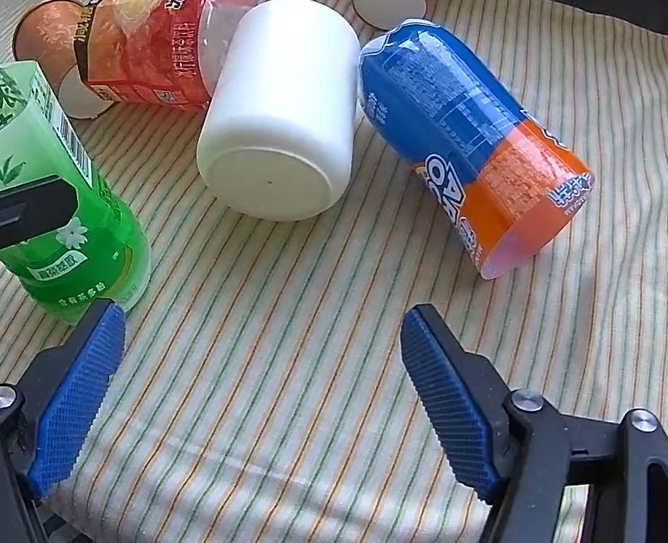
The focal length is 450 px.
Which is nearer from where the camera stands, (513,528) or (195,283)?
(513,528)

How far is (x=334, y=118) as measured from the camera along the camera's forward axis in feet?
0.590

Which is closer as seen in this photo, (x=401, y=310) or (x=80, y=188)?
(x=80, y=188)

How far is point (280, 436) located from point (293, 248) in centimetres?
8.8

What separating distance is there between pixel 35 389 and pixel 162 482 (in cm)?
11.8

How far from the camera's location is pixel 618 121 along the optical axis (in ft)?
0.764

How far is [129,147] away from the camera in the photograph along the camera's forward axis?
0.249 metres

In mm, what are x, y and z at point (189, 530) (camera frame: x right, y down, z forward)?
(-54, 112, 160)

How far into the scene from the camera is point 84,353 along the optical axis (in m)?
0.085

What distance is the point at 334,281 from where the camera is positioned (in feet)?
0.676

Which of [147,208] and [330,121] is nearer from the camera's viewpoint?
[330,121]

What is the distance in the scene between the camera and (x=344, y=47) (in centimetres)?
19.9

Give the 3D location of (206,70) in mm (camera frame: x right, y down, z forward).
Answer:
(-63, -101, 204)

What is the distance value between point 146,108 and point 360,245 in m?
0.174

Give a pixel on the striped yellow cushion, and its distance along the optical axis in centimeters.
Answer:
(329, 372), 19.0 centimeters

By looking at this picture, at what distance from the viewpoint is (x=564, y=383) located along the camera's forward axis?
0.179 meters

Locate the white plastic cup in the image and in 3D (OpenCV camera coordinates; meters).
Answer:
(278, 110), at (-0.021, -0.063, 0.167)

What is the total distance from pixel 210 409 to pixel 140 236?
86 millimetres

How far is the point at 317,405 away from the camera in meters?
0.184
